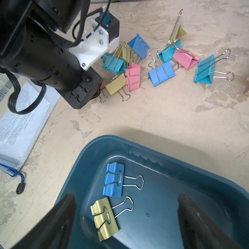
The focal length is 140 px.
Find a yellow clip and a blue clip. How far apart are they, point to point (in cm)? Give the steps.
Yellow clip: at (105, 217), depth ≈ 21.7 cm
Blue clip: at (113, 183), depth ≈ 23.4 cm
Gap in the image plane ≈ 4.5 cm
Depth gap = 23.4 − 21.7 = 1.7 cm
Straight-line distance = √(gap in the image plane² + depth gap²) = √(4.5² + 1.7²) = 4.8 cm
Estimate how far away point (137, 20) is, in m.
0.436
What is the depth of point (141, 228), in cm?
21.7
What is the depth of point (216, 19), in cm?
35.4
